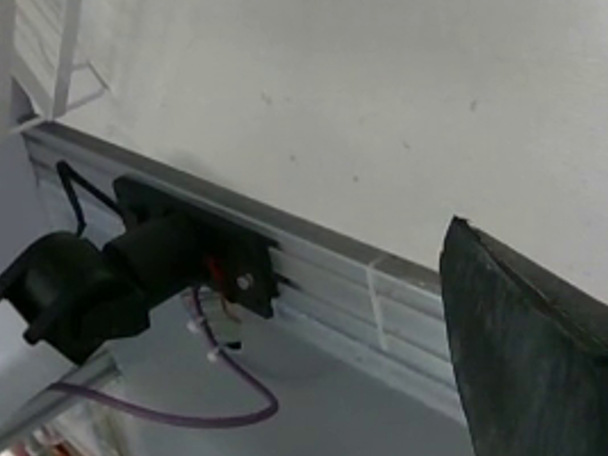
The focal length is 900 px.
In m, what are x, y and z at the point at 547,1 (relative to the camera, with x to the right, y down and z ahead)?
(0.100, -0.094, 0.370)

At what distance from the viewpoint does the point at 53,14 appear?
674 millimetres

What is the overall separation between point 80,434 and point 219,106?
84.4 centimetres

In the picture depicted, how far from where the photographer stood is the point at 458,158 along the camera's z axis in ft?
1.490

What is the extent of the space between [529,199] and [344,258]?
0.162 metres

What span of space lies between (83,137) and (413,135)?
42.1 centimetres

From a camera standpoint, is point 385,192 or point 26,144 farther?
point 26,144

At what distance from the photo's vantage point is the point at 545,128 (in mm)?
405

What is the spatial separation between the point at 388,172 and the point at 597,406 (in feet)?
1.354

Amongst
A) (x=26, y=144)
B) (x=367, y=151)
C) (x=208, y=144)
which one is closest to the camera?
(x=367, y=151)

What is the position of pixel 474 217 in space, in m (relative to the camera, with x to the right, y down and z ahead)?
(0.086, -0.006, 0.467)

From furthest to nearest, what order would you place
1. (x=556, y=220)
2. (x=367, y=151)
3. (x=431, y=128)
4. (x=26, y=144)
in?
1. (x=26, y=144)
2. (x=367, y=151)
3. (x=431, y=128)
4. (x=556, y=220)

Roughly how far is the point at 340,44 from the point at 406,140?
6.2 cm

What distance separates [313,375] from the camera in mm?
678

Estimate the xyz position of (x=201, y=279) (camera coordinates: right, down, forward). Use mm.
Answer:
(-81, 39, 706)

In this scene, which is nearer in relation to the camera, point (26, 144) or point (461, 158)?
point (461, 158)

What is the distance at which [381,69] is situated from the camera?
1.522 feet

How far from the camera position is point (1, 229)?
0.926 meters

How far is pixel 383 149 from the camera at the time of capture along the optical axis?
1.622 ft

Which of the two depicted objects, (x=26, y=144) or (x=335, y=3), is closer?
(x=335, y=3)

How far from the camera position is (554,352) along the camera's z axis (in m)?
0.101

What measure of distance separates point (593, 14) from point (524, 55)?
0.134 feet

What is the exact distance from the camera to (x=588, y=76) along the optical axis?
1.230 feet
